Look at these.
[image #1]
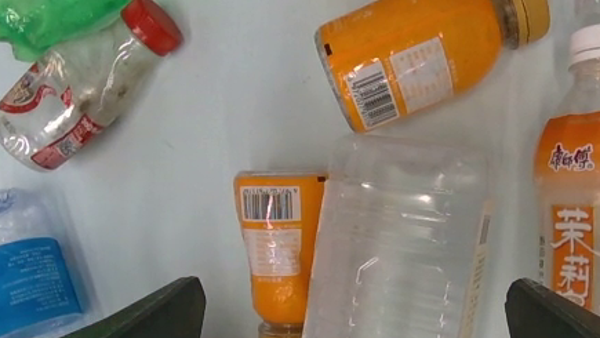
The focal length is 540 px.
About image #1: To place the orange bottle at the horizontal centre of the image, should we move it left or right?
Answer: left
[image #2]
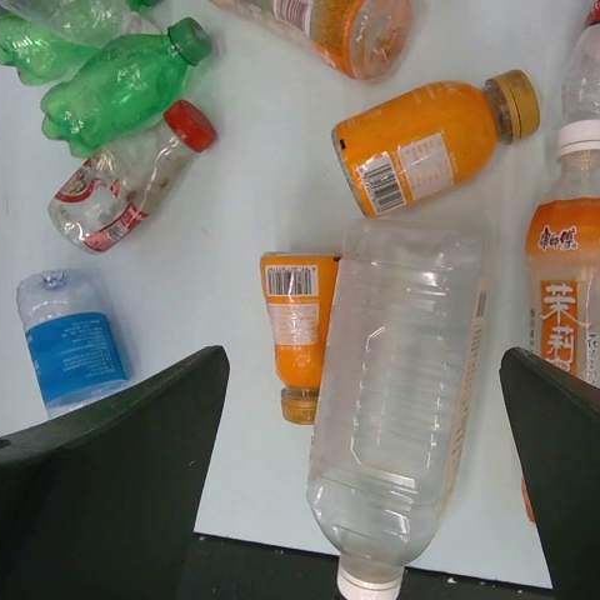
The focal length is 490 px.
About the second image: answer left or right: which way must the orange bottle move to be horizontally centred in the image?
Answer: left
